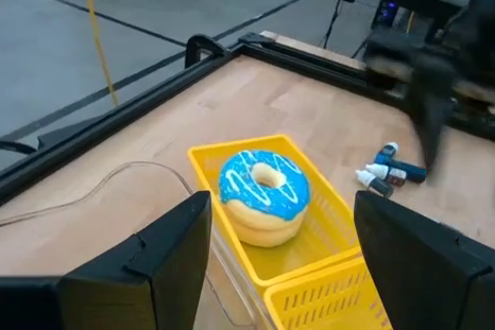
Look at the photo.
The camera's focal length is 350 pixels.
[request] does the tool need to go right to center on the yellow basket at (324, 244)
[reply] Yes
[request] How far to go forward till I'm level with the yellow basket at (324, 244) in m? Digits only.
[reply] 0.169
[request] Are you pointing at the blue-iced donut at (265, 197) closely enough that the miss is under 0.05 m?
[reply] No
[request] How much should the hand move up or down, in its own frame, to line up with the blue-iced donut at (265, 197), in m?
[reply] down: 0.084
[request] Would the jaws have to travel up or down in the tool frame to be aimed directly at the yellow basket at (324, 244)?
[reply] down
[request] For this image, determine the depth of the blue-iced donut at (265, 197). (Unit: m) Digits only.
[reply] 0.284
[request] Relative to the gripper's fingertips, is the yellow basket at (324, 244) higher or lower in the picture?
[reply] Lower
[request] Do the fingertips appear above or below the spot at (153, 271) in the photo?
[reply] Above
